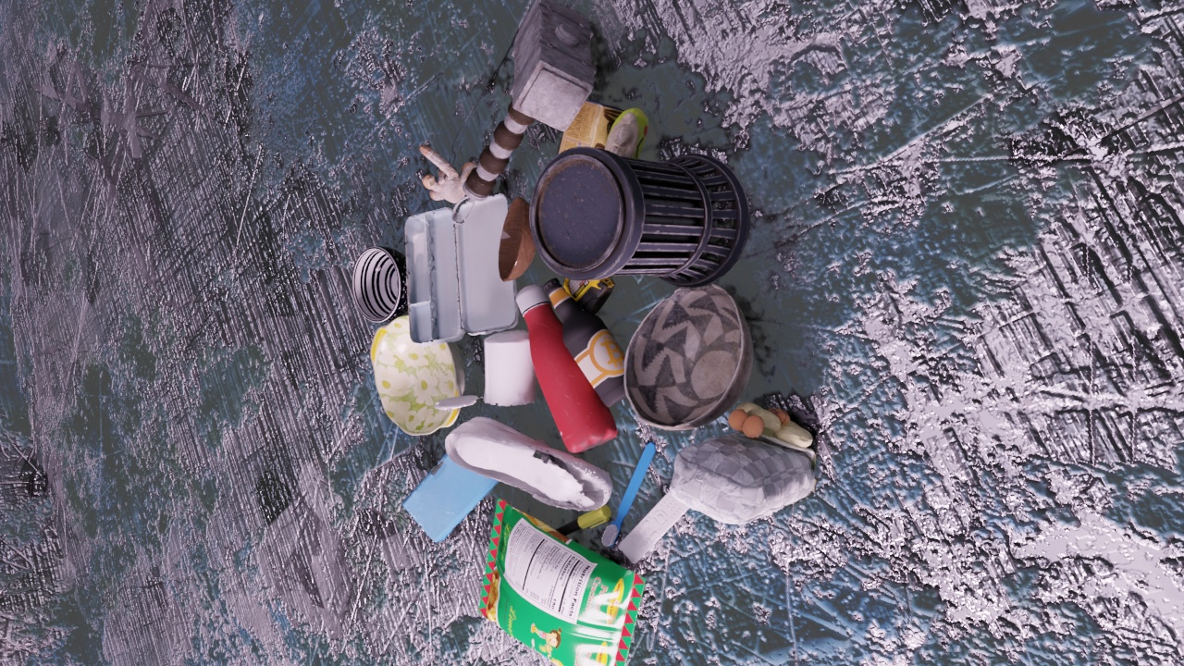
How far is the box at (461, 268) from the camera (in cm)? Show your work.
Opposite edges: (460, 203), (460, 339)
True span across the view ≈ 20.1 cm
Span in pixels = 339 − 203 = 136 px
Focal length ≈ 850 px
Distance from the camera = focal length × true span / span in pixels = 850 × 20.1 / 136 = 125.6 cm
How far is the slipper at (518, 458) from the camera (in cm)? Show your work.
Opposite edges: (452, 430), (607, 501)
True span across the view ≈ 23.9 cm
Span in pixels = √((607 − 452)² + (501 − 430)²) = 170 px
Distance from the camera = focal length × true span / span in pixels = 850 × 23.9 / 170 = 119.5 cm
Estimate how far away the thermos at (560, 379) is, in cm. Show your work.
Opposite edges: (524, 287), (595, 447)
True span across the view ≈ 23.9 cm
Span in pixels = √((595 − 524)² + (447 − 287)²) = 175 px
Distance from the camera = focal length × true span / span in pixels = 850 × 23.9 / 175 = 116.1 cm
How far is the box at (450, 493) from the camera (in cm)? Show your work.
Opposite edges: (491, 478), (432, 540)
True span across the view ≈ 13.3 cm
Span in pixels = √((491 − 432)² + (540 − 478)²) = 86 px
Distance from the camera = focal length × true span / span in pixels = 850 × 13.3 / 86 = 131.5 cm
